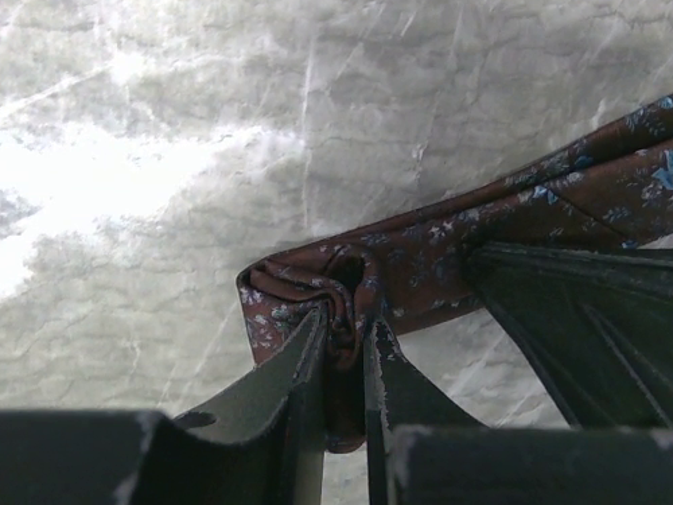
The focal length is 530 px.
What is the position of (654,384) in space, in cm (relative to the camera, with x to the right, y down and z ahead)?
(7.5, 3.1, 11.9)

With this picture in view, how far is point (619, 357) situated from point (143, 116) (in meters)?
0.138

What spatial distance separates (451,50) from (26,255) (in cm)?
13.3

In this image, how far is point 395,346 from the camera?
0.374 ft

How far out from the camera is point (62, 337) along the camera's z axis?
16.7cm

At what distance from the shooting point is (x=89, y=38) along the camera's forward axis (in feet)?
0.441

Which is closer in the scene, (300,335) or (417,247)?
(300,335)

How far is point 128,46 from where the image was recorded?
0.136 metres

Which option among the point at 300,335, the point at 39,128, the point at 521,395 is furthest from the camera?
the point at 521,395

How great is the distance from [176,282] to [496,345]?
0.112 m

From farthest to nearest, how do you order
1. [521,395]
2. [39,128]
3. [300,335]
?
[521,395]
[39,128]
[300,335]

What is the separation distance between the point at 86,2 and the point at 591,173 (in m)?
0.144

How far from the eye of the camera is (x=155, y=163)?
14.9 centimetres

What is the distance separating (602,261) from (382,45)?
8.3 cm

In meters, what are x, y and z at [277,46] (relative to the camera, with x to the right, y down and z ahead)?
(-0.015, -0.054, 0.140)

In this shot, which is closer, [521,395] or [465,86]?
[465,86]

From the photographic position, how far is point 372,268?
15.6 centimetres

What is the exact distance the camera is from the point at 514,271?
14.8 cm

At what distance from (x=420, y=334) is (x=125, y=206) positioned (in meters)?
0.102

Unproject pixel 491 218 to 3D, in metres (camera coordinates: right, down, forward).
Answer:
(0.048, -0.010, 0.159)

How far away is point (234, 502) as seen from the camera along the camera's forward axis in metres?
0.051

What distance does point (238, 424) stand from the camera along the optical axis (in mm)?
73

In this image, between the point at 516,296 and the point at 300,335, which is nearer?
the point at 300,335
